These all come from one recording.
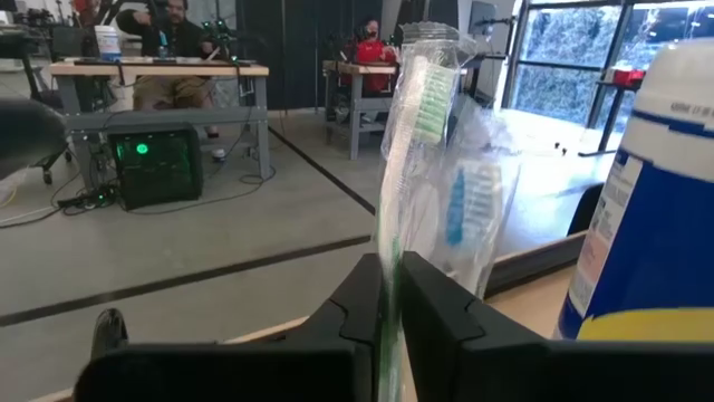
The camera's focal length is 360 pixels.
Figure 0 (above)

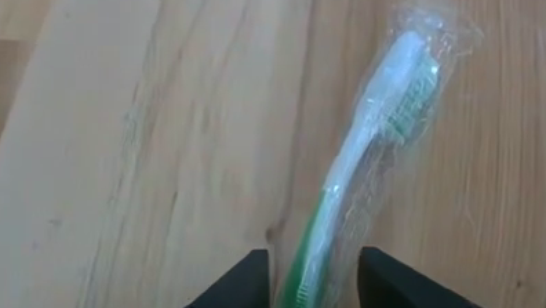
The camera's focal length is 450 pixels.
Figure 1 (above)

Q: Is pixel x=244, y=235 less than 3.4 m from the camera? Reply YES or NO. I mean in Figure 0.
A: YES
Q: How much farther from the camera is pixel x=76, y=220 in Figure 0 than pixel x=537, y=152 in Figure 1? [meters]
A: 2.17 m
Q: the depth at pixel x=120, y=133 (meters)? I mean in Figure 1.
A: 0.14 m
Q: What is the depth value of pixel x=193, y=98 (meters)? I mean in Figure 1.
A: 0.14 m
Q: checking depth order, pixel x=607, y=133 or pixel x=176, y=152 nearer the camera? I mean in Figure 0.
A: pixel x=176, y=152
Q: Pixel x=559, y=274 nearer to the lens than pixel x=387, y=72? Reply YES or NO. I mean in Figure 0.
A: YES
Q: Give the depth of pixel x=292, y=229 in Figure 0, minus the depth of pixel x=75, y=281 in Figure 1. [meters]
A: 2.19 m
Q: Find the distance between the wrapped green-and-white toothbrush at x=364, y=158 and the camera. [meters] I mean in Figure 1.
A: 0.13 m
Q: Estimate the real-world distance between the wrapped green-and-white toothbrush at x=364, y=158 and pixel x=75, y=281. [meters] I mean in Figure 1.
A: 0.09 m
